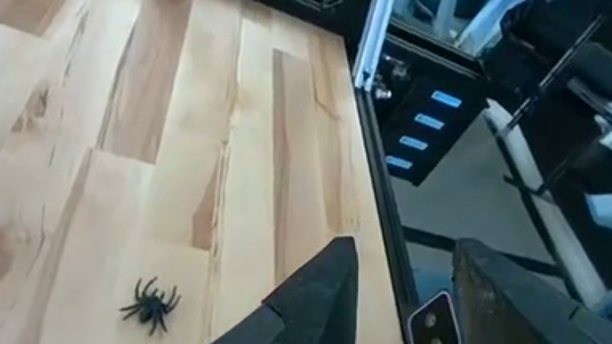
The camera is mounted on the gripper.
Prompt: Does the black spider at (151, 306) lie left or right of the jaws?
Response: left

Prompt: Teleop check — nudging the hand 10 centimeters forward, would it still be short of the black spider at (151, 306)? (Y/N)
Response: Y

